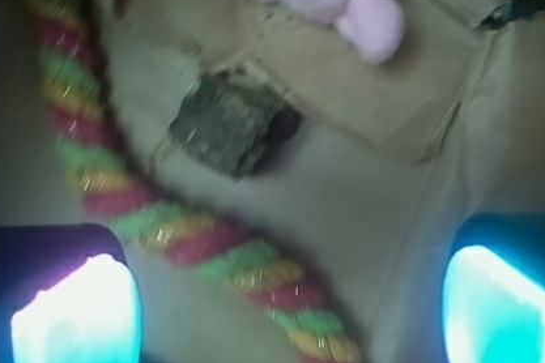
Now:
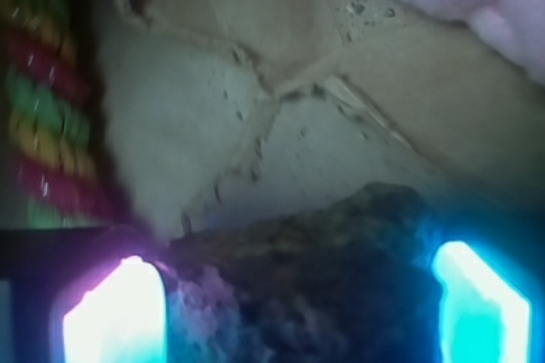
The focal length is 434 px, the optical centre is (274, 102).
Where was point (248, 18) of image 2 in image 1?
[194, 21]
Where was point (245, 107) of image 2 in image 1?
[192, 81]
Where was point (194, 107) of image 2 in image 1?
[157, 82]
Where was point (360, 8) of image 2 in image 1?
[268, 16]
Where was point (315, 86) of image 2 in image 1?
[238, 67]
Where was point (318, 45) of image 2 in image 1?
[241, 39]
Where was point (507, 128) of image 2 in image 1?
[359, 92]
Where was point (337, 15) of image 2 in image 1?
[254, 20]
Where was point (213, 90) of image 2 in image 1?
[170, 70]
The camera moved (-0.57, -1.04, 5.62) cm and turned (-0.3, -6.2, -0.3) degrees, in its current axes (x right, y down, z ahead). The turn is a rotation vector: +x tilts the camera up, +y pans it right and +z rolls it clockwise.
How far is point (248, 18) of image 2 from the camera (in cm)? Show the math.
In image 1: (194, 21)
Lens distortion: small
Corrected for the turn = (194, 21) rotated by (0.3, 6.2, 0.3) degrees = (242, 19)
Shift in x = 242 − 248 = -6 px, too small to triangulate
Estimated depth ≈ 10.9 cm
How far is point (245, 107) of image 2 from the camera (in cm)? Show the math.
In image 1: (192, 81)
Lens distortion: small
Corrected for the turn = (192, 81) rotated by (0.3, 6.2, 0.3) degrees = (240, 79)
Shift in y = 79 − 107 = -28 px
Pixels from centre = 79 − 102 = -23 px
Depth = (focal length × move down − pixels from centre × move ahead) / shift = (434 × (-1.04) − (-23) × 5.62) / (-28) = (-451.36 − (-129.26)) / (-28) = -322.1 / (-28) = 11.5 cm
